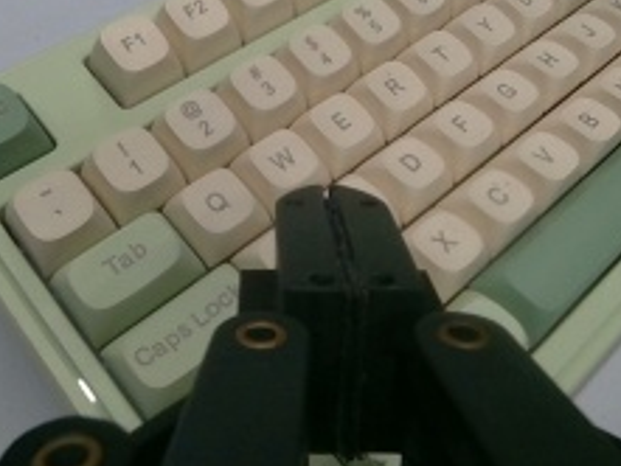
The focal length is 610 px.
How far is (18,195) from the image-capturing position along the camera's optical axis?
121 millimetres

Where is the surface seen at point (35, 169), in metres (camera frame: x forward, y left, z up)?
(0.132, 0.062, 0.014)

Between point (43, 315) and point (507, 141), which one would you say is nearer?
point (43, 315)

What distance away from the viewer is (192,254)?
12.8 centimetres

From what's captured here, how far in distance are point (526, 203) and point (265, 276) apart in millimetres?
79

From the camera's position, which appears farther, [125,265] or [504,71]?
[504,71]

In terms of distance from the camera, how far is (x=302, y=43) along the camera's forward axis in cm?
15.3

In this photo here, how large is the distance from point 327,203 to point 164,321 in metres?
0.045

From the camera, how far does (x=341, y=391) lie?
7.9 cm

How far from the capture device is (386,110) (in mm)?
152

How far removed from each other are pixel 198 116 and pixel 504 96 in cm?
7.9

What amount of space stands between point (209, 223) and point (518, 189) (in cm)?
7.2

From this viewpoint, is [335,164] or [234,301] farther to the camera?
[335,164]

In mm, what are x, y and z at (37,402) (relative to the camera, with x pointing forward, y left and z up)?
(136, 62, -39)

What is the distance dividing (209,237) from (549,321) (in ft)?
0.242

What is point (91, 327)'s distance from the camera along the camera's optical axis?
0.385 feet

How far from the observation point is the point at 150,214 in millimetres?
129

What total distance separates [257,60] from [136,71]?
0.097 ft

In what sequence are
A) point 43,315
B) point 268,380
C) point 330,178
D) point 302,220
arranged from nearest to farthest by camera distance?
point 268,380 → point 302,220 → point 43,315 → point 330,178

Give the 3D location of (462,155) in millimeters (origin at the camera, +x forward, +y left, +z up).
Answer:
(150, -36, 19)

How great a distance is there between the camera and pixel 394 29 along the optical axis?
162 mm

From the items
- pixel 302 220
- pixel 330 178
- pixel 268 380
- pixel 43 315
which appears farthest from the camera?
pixel 330 178

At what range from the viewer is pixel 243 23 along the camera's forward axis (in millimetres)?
158
